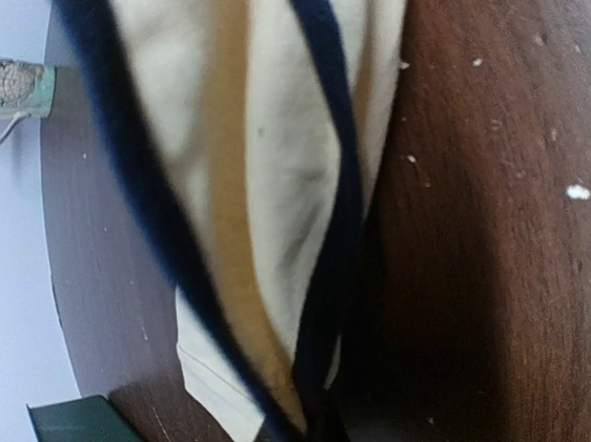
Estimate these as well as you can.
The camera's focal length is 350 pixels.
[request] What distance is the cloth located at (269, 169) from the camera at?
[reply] 8.6 centimeters
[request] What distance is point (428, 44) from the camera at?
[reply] 7.2 centimeters
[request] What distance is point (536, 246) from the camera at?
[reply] 6.1 centimeters
